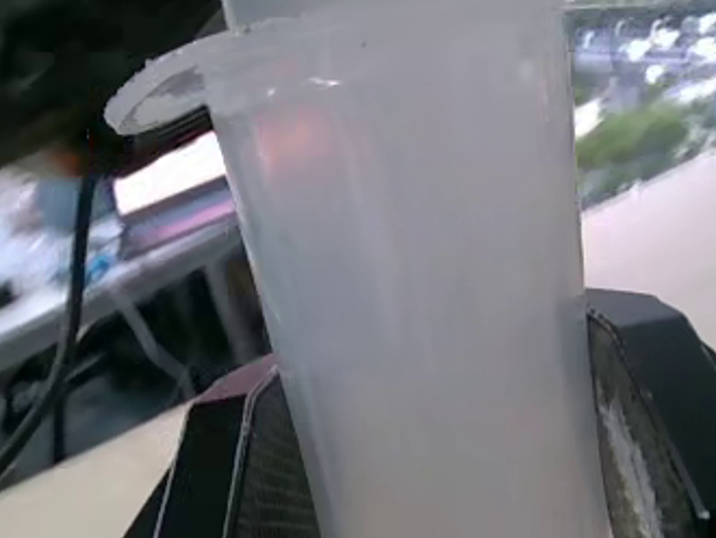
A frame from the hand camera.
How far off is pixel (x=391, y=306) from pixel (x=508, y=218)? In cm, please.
1.4 cm
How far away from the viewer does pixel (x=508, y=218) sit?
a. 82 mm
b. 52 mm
a. 82 mm
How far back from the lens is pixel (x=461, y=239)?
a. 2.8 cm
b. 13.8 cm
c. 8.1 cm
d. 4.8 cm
c. 8.1 cm
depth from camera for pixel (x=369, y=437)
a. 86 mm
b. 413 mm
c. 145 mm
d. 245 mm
a. 86 mm
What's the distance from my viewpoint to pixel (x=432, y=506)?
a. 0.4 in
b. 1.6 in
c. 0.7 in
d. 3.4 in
d. 3.4 in
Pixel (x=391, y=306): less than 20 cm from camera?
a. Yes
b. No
a. Yes
